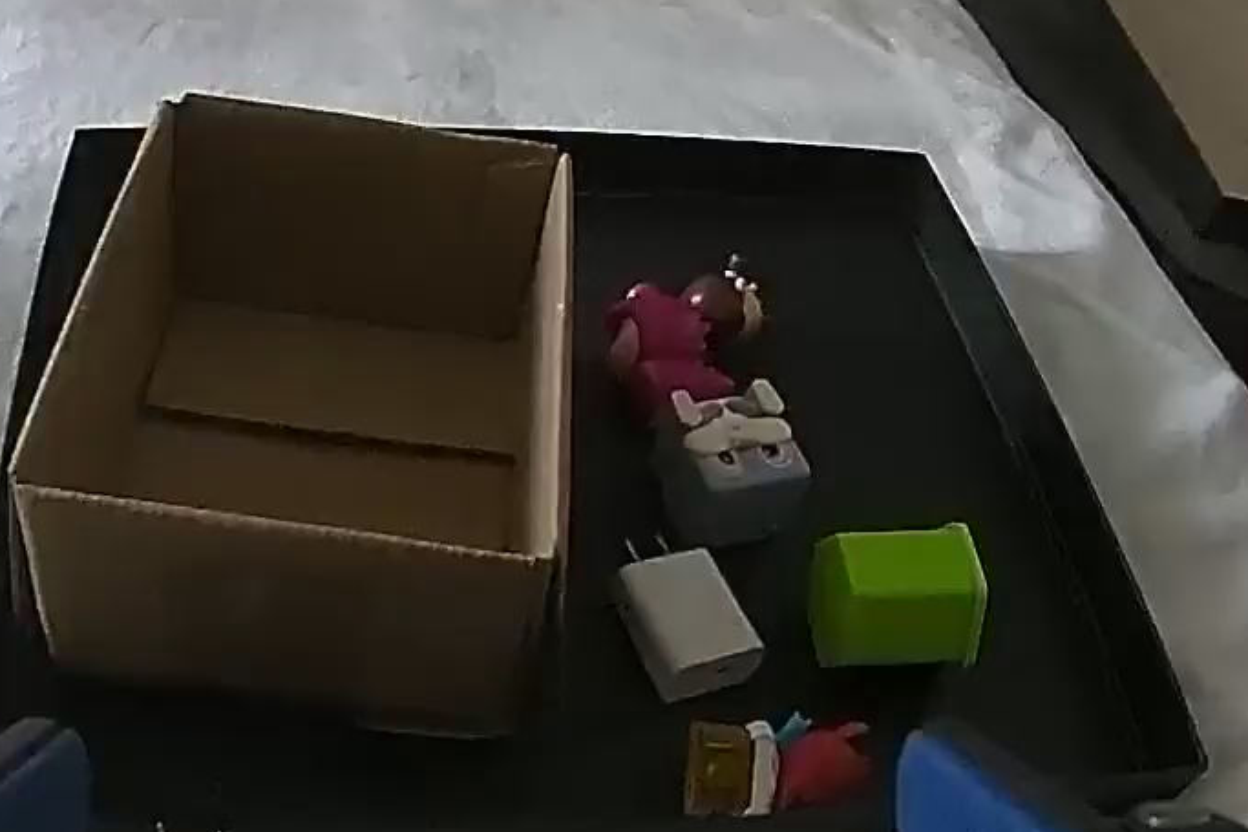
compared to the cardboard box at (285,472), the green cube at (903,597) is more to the right in this shot.
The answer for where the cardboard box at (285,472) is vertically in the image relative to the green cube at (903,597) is up.
